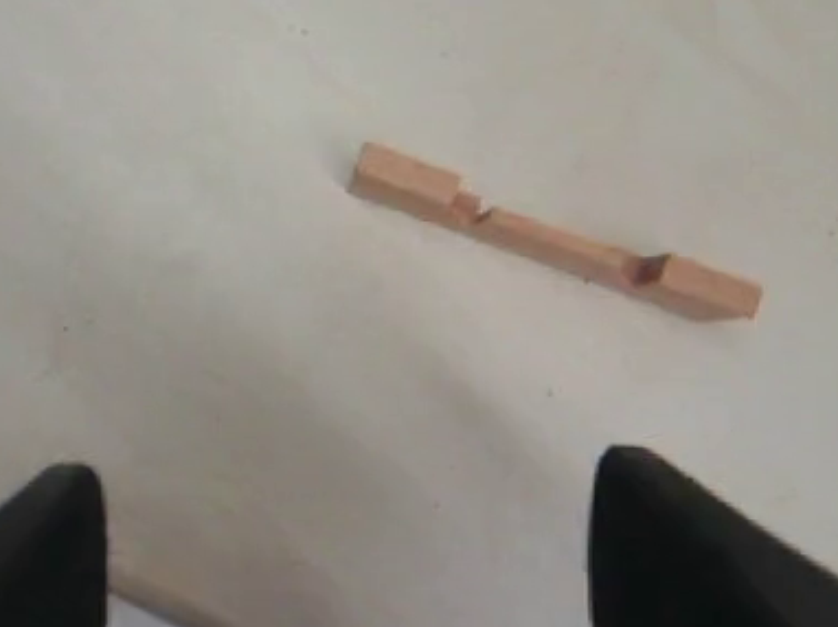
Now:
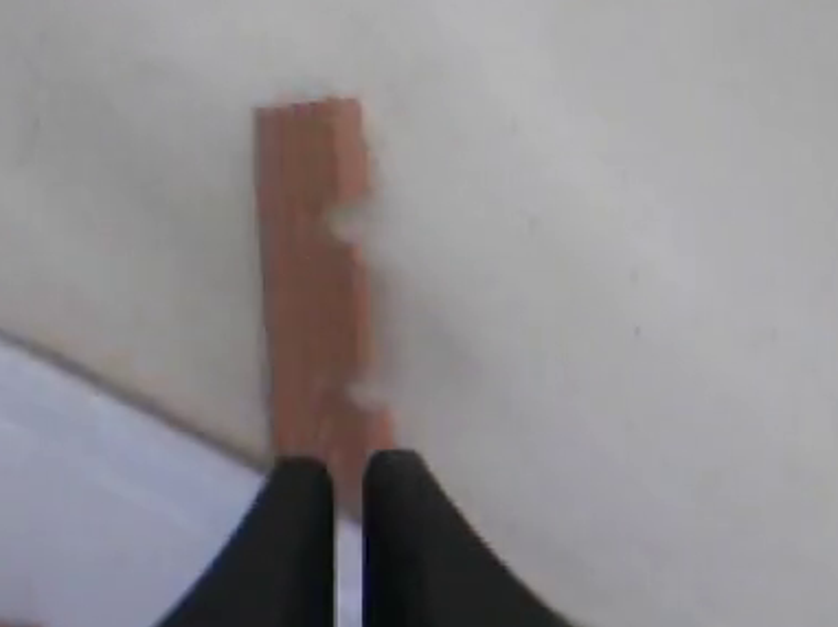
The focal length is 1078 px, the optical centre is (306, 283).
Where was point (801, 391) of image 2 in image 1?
[836, 513]
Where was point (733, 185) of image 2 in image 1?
[742, 320]
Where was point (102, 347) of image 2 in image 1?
[154, 529]
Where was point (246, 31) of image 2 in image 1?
[272, 215]
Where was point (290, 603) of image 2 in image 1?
on the gripper
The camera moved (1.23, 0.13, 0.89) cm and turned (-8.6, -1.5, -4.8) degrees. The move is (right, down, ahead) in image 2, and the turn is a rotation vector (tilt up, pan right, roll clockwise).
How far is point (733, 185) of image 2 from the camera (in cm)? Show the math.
In image 1: (742, 320)
Lens distortion: small
Corrected for the turn = (742, 320) rotated by (8.6, 1.5, 4.8) degrees = (779, 196)
Shift in x = 779 - 733 = 46 px
Pixels from centre = 779 - 306 = 473 px
Depth = (focal length · move right - pixels from centre · move ahead) / shift = (1078 · 1.23 - 473 · 0.89) / 46 = (1325.94 - 420.97) / 46 = 904.97 / 46 = 19.7 cm
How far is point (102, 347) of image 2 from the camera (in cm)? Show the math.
In image 1: (154, 529)
Lens distortion: small
Corrected for the turn = (154, 529) rotated by (8.6, 1.5, 4.8) degrees = (173, 351)
Shift in x = 173 - 102 = 71 px
Pixels from centre = 173 - 306 = -133 px
Depth = (focal length · move right - pixels from centre · move ahead) / shift = (1078 · 1.23 - (-133) · 0.89) / 71 = (1325.94 - (-118.37)) / 71 = 1444.31 / 71 = 20.3 cm
